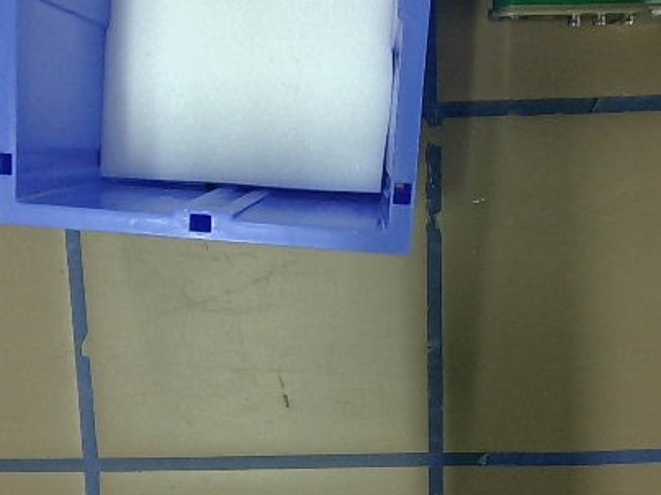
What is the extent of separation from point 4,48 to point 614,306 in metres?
0.39

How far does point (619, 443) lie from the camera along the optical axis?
0.51 metres

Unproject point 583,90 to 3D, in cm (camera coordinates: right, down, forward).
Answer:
(16.0, -9.9, 47.4)

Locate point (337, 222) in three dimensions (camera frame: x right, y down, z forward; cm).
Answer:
(0.4, -1.3, 38.6)

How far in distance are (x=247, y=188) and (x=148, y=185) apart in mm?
60

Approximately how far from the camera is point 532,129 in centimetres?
48.1

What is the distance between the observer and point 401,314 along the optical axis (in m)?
0.51

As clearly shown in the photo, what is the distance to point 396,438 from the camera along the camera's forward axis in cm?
52.1

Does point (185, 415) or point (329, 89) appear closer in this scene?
point (329, 89)

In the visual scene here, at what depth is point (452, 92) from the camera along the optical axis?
1.579 ft

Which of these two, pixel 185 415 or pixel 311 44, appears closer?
pixel 311 44

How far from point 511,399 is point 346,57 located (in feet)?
0.83

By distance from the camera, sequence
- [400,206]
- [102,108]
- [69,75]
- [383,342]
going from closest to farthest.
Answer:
1. [400,206]
2. [69,75]
3. [102,108]
4. [383,342]

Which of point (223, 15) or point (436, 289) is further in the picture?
point (436, 289)

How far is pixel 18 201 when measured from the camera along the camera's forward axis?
1.224ft

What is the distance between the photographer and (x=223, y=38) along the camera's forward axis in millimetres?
451

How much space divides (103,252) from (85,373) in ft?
0.29

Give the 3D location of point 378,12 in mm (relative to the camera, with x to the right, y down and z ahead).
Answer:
(28, -138, 443)

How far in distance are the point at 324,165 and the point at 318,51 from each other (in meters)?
0.07

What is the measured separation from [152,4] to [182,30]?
0.02 m

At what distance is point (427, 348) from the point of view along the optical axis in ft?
1.67

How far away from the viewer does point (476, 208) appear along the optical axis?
492 mm

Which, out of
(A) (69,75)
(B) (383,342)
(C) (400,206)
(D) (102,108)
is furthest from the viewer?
(B) (383,342)
